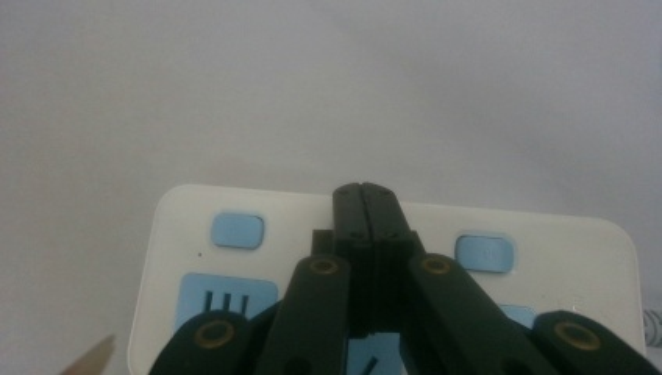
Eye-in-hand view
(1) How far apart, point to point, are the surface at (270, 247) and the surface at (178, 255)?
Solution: They're about 1.3 inches apart.
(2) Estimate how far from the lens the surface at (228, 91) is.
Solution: I'd estimate 6.4 inches.
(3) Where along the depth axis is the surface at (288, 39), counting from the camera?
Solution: The surface at (288, 39) sits about 6.6 inches away.
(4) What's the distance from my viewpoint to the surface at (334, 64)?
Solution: I'd estimate 6.4 inches.
